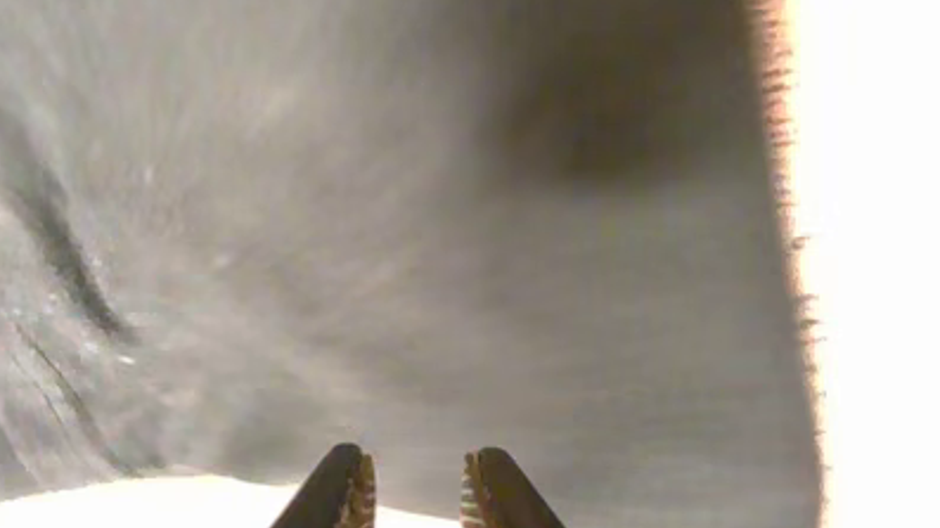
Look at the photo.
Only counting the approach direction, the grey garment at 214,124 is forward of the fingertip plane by 9 cm.
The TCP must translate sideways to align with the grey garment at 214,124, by 4 cm left.
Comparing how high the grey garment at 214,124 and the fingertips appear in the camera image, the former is higher.
